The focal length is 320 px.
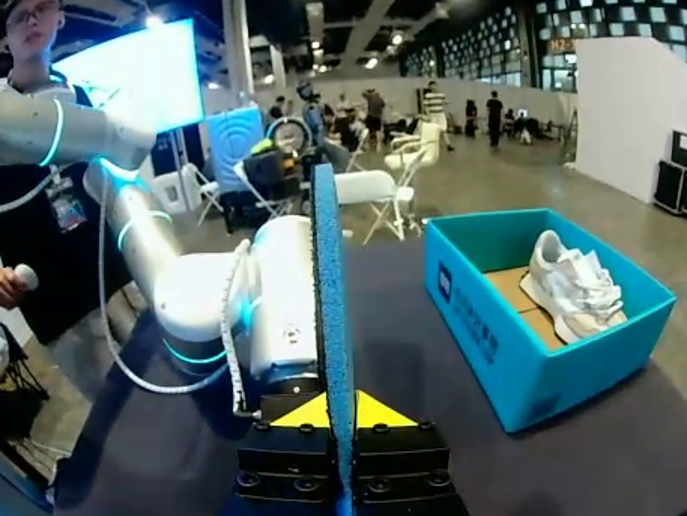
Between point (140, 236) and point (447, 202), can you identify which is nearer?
point (140, 236)

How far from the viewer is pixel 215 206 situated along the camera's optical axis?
3827 mm

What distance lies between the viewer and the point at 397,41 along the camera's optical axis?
6343 millimetres

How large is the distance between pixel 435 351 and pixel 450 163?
5.30m

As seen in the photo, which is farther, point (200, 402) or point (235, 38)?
point (235, 38)

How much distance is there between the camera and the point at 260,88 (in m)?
6.13

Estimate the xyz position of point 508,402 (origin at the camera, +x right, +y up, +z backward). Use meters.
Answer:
(0.196, -0.168, -0.309)

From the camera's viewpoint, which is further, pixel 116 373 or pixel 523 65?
pixel 523 65

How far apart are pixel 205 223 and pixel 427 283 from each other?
3672 millimetres

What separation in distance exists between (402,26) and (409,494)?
8440 millimetres

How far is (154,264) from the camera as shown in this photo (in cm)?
37.3

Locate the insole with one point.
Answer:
(328,285)

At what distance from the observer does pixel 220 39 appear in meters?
5.05

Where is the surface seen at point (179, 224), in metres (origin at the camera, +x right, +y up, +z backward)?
(-2.177, 0.464, -3.807)

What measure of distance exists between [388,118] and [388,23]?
2.65 metres

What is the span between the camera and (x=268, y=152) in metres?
2.50

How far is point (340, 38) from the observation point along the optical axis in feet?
20.53

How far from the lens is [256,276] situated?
1.070 ft
